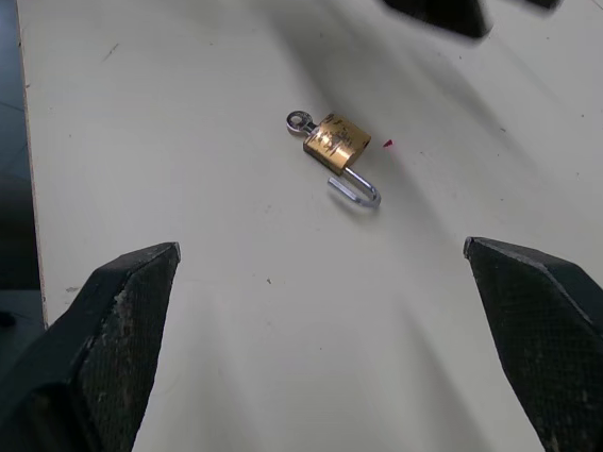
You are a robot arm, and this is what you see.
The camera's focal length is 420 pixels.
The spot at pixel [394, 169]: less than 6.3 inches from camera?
No.
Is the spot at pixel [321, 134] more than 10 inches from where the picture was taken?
No.
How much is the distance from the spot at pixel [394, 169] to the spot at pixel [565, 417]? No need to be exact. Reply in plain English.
Estimated: 6 inches.
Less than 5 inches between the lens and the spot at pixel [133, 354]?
Yes.
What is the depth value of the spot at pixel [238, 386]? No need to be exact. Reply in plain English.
Around 6 inches.
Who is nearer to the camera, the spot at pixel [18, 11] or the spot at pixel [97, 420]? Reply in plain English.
Looks like the spot at pixel [97, 420].
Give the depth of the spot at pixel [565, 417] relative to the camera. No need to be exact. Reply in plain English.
3 inches or so.
